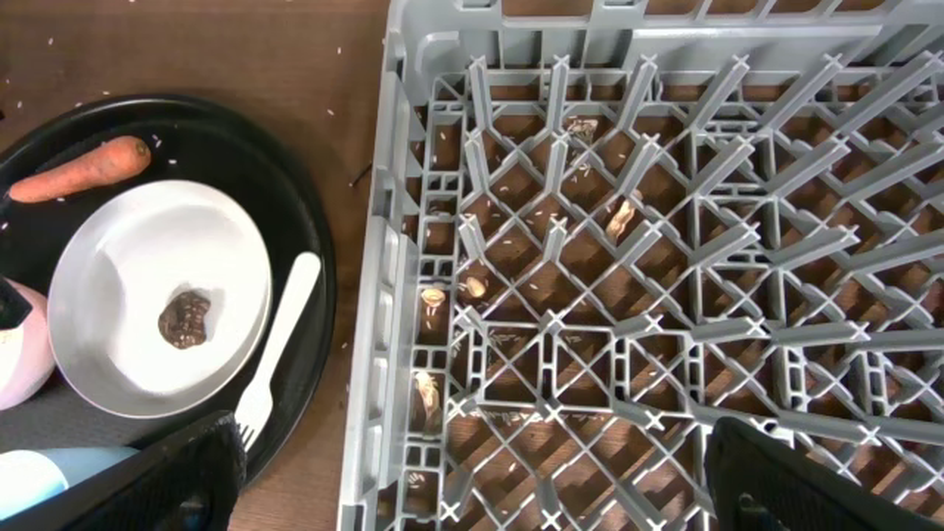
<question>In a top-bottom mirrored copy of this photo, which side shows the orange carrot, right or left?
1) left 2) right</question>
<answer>1)</answer>
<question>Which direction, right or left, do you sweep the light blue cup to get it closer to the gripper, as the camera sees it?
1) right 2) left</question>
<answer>1)</answer>
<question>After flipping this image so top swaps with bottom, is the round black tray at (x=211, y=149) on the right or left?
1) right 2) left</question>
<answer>2)</answer>
